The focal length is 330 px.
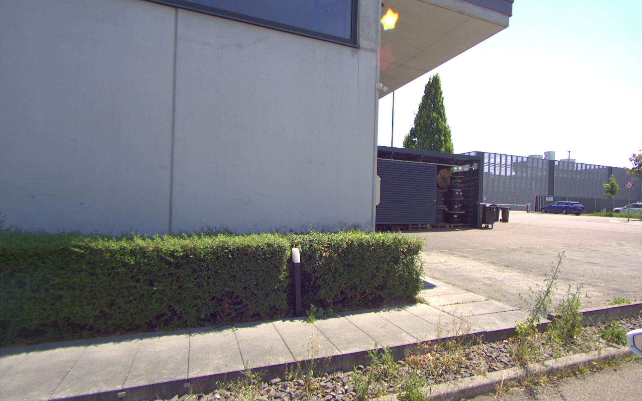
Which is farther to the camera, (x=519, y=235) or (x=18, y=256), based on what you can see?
(x=519, y=235)

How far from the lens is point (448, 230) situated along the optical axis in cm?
1479

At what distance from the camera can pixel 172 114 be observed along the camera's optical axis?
14.0ft

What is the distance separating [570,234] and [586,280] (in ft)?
32.7

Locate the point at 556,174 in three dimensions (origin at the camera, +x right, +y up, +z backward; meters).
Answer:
(42.65, 4.90, -60.16)

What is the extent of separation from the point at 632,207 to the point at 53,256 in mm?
52362

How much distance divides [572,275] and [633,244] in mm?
7783

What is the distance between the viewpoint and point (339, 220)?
5.19m

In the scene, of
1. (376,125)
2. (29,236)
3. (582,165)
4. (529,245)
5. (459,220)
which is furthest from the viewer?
(582,165)

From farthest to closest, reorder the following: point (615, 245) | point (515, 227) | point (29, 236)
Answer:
1. point (515, 227)
2. point (615, 245)
3. point (29, 236)

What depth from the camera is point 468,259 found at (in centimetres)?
759

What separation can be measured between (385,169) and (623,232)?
10995mm

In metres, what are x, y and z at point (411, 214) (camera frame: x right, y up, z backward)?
(4.08, -0.53, -15.32)

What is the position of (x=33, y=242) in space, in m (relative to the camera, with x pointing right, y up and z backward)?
(-2.61, -0.34, -2.96)

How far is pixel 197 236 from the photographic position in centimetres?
368

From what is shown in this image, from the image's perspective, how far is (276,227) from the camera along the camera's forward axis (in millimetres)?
4795

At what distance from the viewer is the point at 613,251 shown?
924cm

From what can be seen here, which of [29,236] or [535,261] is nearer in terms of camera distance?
[29,236]

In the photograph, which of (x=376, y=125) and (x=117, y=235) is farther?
(x=376, y=125)

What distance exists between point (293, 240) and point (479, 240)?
29.6 ft

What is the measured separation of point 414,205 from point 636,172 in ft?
85.4

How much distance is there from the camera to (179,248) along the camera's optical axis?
128 inches

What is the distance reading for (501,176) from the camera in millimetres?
55165
